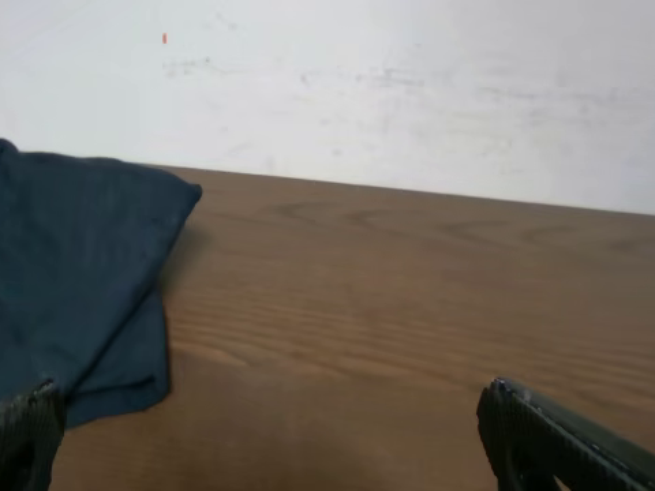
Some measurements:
Input: which way to nudge the arm for the cloth at (x=0, y=257), left or right
A. right B. left
Output: B
Input: What depth does the camera see the cloth at (x=0, y=257) at?
A. 598 mm B. 340 mm
Output: B
